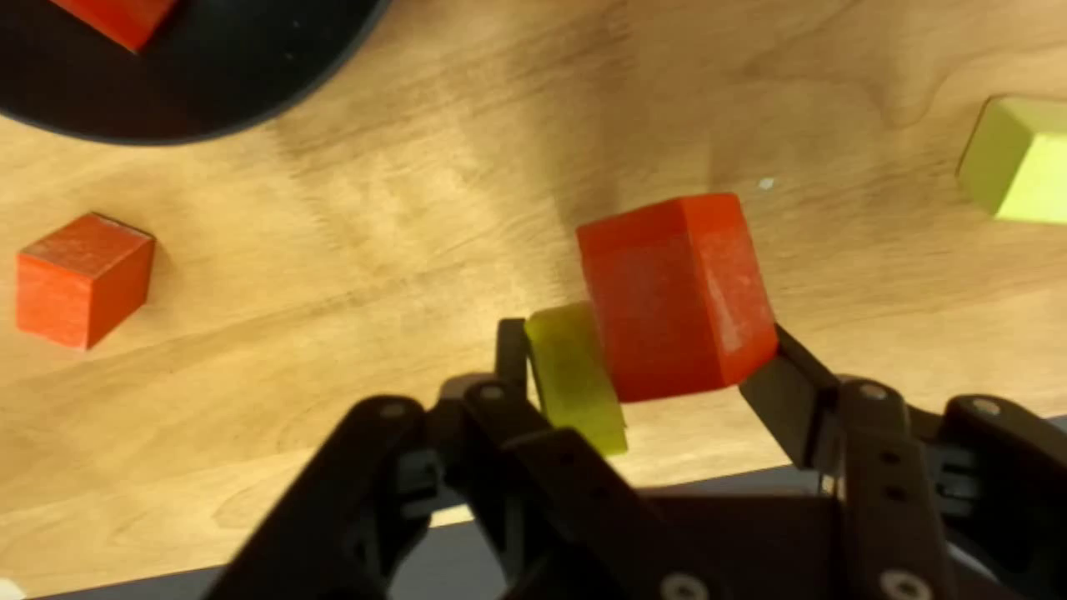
If the smaller yellow block at (1013,167) were picked up and set down at the red block at (668,255), it would have traveled across the image to the left.
The green block at (576,390) is offset from the smaller yellow block at (1013,167), in the camera's directions, by 14.2 centimeters left, 6.5 centimeters down and 3.9 centimeters back.
Considering only the image's vertical axis, the way the red block at (668,255) lies from the green block at (576,390) is up.
